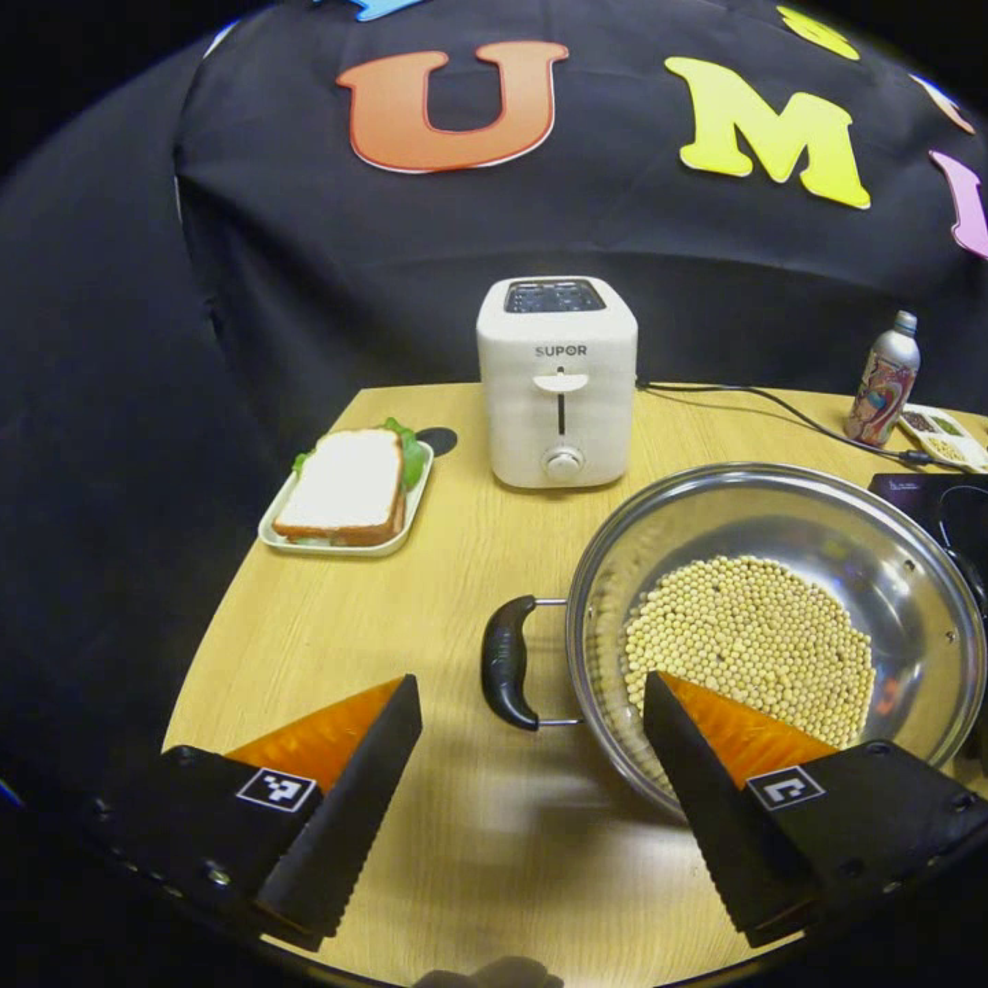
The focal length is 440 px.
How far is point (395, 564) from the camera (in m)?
0.31
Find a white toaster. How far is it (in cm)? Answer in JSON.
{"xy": [552, 320], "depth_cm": 29.4}
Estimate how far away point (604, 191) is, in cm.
41.6
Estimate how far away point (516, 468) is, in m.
0.35
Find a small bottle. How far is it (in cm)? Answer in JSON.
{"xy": [894, 361], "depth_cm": 33.6}
